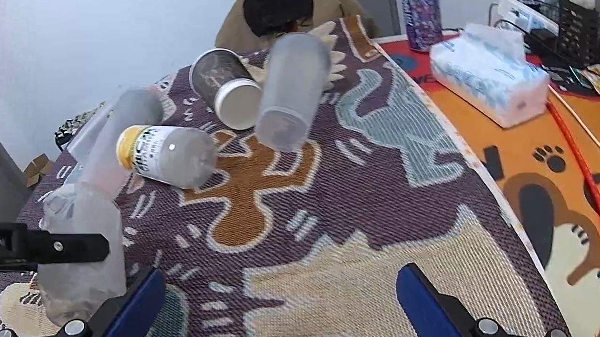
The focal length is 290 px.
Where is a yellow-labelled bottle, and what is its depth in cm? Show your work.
Location: (166, 154)
Edges: (164, 183), (169, 125)
Span in the image = √((169 − 164)² + (183 − 125)²) = 58 px
True span ≈ 5.9 cm
Depth = focal length × true span / span in the image = 290 × 5.9 / 58 = 29.5 cm
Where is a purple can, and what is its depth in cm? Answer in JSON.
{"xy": [421, 16], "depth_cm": 37.0}
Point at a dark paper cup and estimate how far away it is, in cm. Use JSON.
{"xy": [225, 85], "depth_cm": 32.7}
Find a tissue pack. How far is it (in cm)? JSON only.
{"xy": [489, 76], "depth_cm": 23.2}
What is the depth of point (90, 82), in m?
1.677
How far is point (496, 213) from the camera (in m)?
0.167
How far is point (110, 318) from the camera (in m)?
0.072
